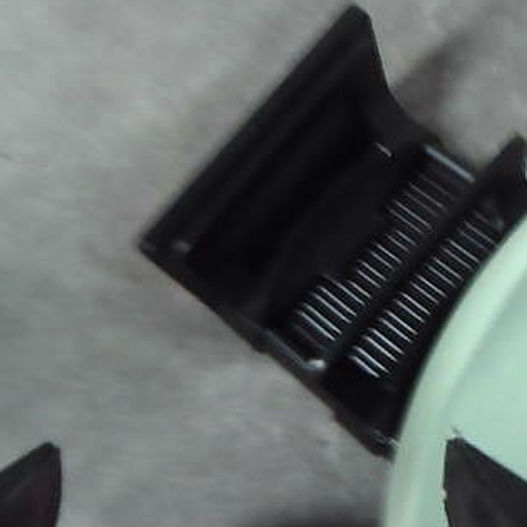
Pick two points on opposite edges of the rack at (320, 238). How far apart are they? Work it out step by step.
True span ≈ 11.2 cm
Opposite edges: (261, 350), (441, 143)
Span in the image = sqrt((441 - 261)^2 + (350 - 143)^2) = 274 px
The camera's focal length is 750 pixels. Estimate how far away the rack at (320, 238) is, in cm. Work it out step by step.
Depth = focal length * true span / span in the image = 750 * 11.2 / 274 = 30.7 cm
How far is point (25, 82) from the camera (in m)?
0.386
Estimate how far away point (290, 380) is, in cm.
31.5
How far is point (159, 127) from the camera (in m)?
0.359
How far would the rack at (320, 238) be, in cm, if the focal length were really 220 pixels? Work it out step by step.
Depth = focal length * true span / span in the image = 220 * 11.2 / 274 = 9.0 cm
